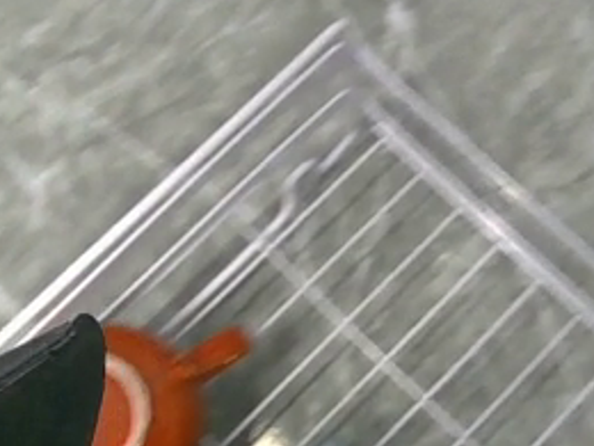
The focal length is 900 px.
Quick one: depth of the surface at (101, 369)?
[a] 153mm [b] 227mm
[a] 153mm
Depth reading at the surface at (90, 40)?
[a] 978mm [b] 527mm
[b] 527mm
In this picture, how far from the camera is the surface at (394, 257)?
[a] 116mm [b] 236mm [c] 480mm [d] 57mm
[c] 480mm
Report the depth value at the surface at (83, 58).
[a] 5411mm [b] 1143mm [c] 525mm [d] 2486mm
[c] 525mm
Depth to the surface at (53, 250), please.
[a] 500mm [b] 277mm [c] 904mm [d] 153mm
[a] 500mm
